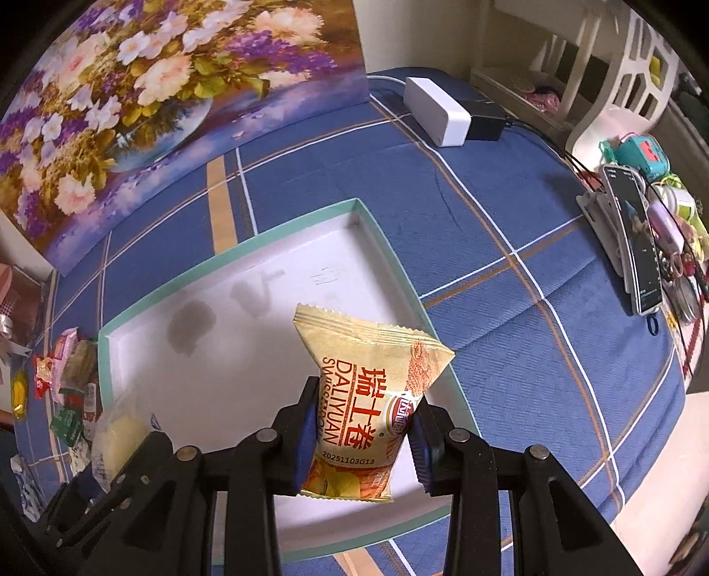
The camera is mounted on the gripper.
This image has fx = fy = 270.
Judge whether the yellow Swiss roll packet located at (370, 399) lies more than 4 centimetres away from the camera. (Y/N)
Y.

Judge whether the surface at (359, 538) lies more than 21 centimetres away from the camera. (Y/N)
N.

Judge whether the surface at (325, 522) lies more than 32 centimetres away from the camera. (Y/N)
N.

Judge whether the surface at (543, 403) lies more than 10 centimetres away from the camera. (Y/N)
Y.

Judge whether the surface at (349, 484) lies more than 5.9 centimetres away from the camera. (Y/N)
Y.

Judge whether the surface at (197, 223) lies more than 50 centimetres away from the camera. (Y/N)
N.

